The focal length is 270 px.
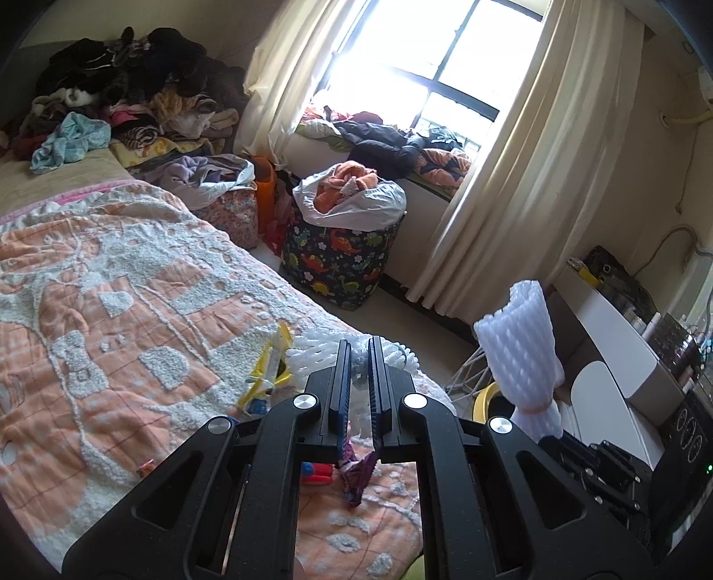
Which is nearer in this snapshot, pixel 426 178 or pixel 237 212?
pixel 237 212

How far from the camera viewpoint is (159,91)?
855 mm

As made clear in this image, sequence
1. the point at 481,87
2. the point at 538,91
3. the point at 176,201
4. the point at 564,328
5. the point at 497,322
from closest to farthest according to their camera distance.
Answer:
1. the point at 497,322
2. the point at 176,201
3. the point at 538,91
4. the point at 564,328
5. the point at 481,87

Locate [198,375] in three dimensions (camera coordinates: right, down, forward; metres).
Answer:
(-0.163, 0.094, 0.240)

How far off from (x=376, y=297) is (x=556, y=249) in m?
1.01

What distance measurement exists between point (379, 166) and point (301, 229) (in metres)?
0.54

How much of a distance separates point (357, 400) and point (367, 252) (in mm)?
1059

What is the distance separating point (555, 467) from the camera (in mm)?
44

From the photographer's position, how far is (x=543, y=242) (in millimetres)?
1072

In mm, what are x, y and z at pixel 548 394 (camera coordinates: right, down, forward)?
(121, 70, 132)

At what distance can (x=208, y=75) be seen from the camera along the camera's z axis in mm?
1058

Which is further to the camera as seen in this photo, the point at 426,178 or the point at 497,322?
the point at 426,178

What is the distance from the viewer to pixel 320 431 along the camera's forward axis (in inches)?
2.70

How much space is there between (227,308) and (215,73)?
5.384 feet

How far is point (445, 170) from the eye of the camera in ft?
4.30

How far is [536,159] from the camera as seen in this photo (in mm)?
982

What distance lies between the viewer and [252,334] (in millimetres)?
320

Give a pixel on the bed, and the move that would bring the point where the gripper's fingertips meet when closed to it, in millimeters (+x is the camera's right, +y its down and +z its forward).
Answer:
[133,277], offset (-321, -45, 170)
